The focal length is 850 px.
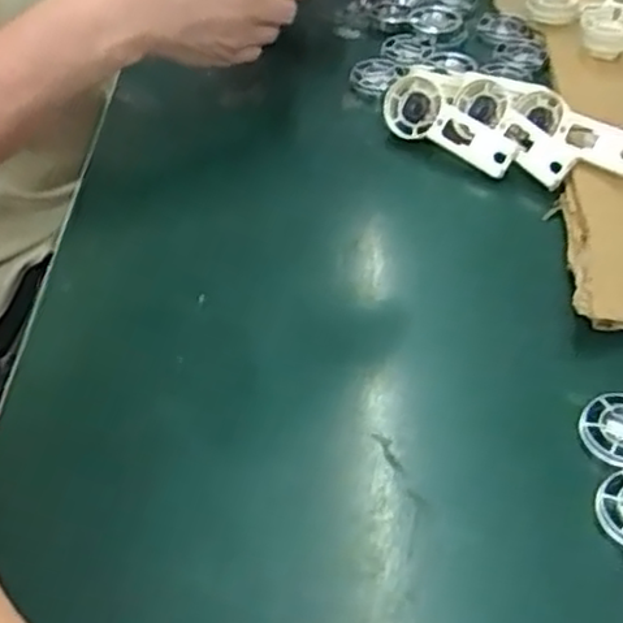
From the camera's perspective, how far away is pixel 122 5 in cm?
49.9

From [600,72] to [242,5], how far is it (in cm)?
24.5

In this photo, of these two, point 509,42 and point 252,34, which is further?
point 509,42

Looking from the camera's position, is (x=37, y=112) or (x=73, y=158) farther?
(x=73, y=158)

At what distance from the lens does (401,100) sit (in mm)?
547

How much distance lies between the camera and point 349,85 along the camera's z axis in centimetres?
59.3

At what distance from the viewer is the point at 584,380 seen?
405mm

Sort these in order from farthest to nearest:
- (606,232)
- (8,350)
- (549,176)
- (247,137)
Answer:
(8,350) > (247,137) > (549,176) > (606,232)

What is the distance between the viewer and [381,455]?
383mm

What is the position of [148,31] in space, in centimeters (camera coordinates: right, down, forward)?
(-9.7, -16.7, 51.5)

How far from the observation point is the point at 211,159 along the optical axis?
0.568 metres

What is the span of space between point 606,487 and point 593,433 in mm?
28

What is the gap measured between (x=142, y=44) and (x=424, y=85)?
17.6cm

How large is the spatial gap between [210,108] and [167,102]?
3.1cm

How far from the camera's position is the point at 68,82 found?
1.673 feet

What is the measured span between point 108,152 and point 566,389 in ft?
1.110

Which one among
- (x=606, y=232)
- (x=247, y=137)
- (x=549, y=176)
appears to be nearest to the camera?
(x=606, y=232)

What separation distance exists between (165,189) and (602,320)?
11.19 inches

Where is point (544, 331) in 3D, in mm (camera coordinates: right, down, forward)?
(121, 10, 437)

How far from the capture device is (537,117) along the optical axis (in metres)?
0.516

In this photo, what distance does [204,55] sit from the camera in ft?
1.754

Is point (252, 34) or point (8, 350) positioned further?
point (8, 350)

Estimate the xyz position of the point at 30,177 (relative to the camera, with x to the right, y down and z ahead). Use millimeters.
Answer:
(-202, -96, 620)
